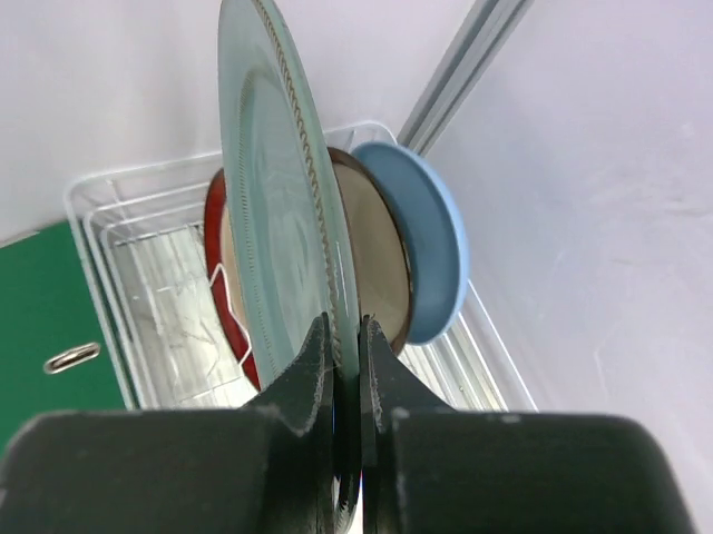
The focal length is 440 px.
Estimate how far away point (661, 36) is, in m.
0.277
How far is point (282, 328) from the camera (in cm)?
24.5
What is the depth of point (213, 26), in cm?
27.4
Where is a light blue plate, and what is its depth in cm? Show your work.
Position in the image: (417, 195)
Edge pixels: (395, 146), (448, 327)
Apparent size = sqrt((448 - 395)**2 + (327 - 146)**2) = 189 px
Real size ~ 16.1 cm
Depth = focal length * real size / apparent size = 440 * 16.1 / 189 = 37.5 cm
